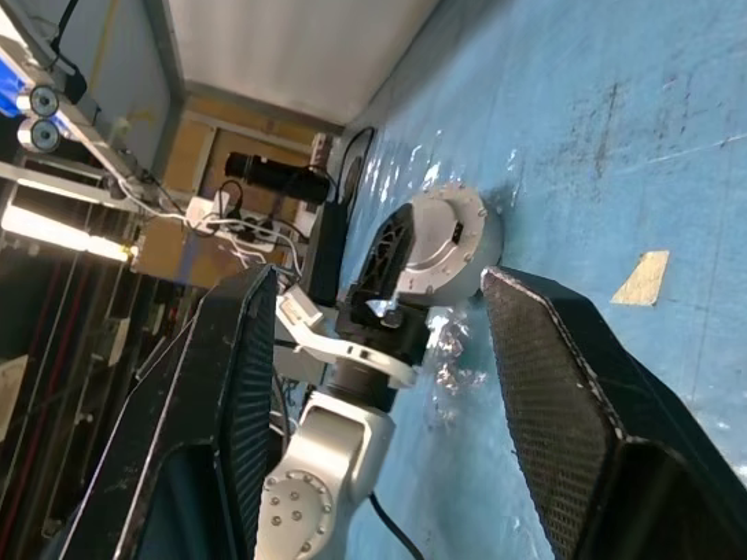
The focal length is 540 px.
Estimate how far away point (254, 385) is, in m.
0.07
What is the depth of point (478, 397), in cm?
35.2
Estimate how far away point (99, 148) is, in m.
0.76
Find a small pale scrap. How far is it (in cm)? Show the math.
Position in the image: (640, 291)
Edges: (630, 304), (668, 251)
Apparent span = √((668 - 630)² + (304 - 251)²) = 65 px
Actual span ≈ 2.8 cm
Depth = focal length · actual span / apparent span = 540 · 2.8 / 65 = 23.3 cm
